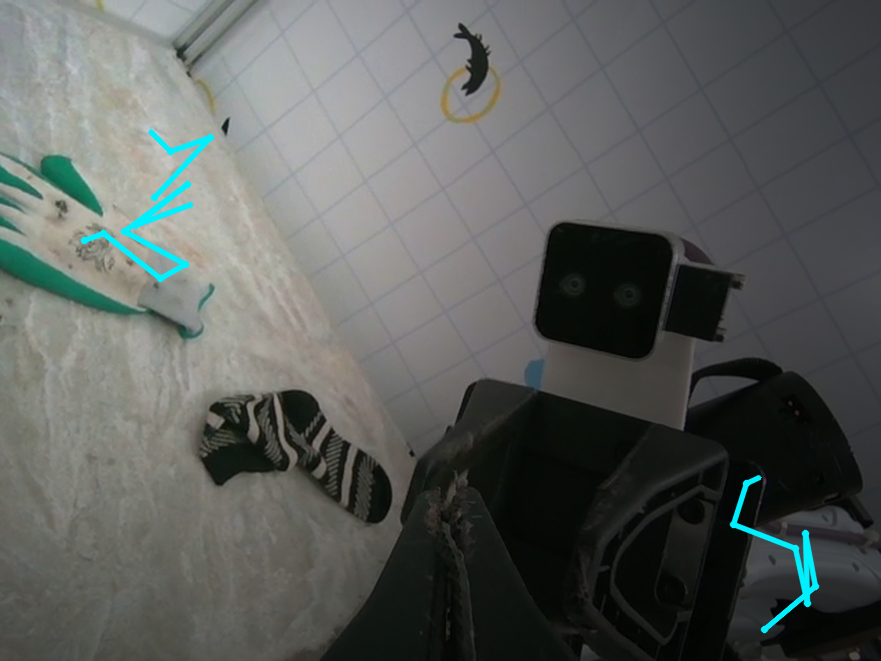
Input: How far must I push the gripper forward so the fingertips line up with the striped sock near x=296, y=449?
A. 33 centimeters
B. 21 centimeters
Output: A
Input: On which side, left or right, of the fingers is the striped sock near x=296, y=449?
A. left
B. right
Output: A
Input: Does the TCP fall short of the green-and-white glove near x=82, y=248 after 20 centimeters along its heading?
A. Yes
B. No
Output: A
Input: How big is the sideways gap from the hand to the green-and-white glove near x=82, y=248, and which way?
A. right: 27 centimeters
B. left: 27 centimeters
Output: B
